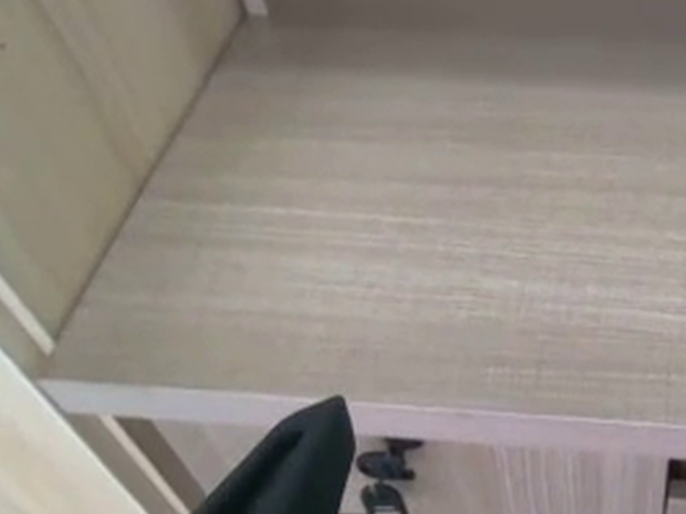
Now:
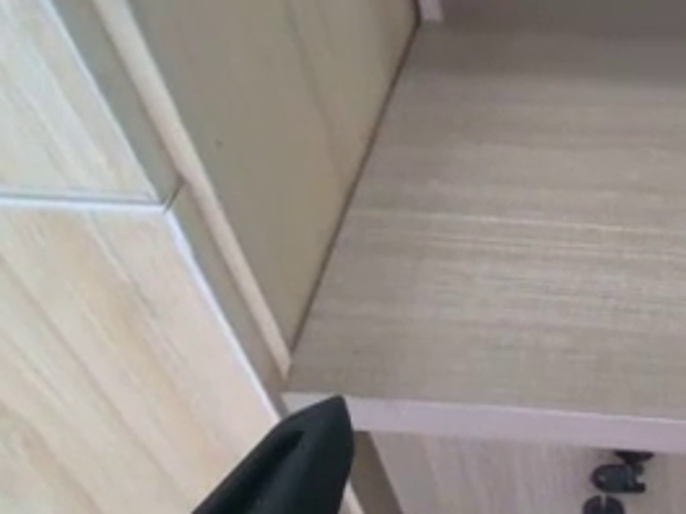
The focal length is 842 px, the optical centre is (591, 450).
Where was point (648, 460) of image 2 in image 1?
[416, 448]
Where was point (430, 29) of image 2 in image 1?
[253, 24]
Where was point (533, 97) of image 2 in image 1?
[340, 92]
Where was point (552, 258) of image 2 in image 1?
[327, 248]
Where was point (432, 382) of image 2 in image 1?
[185, 369]
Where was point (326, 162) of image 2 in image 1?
[101, 154]
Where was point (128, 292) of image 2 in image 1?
out of view
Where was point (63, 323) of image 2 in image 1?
out of view
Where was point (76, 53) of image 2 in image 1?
out of view
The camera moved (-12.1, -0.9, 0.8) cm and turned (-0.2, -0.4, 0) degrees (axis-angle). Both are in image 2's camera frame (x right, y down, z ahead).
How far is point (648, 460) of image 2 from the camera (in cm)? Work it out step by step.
Same point in image 1: (416, 448)
Lens distortion: small
Corrected for the turn = (416, 448) rotated by (0.2, 0.4, 0) degrees = (422, 445)
Disparity in x = 422 − 648 = -226 px
Pixels from centre = 422 − 591 = -169 px
Depth = (focal length × move right − pixels from centre × move ahead) / disparity = (842 × (-12.1) − (-169) × 0.8) / (-226) = (-10188.2 − (-135.2)) / (-226) = -10053 / (-226) = 44.5 cm
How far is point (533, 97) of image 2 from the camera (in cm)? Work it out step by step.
Same point in image 1: (340, 92)
Lens distortion: small
Corrected for the turn = (340, 92) rotated by (0.2, 0.4, 0) degrees = (346, 89)
Disparity in x = 346 − 533 = -187 px
Pixels from centre = 346 − 591 = -245 px
Depth = (focal length × move right − pixels from centre × move ahead) / disparity = (842 × (-12.1) − (-245) × 0.8) / (-187) = (-10188.2 − (-196)) / (-187) = -9992.2 / (-187) = 53.4 cm
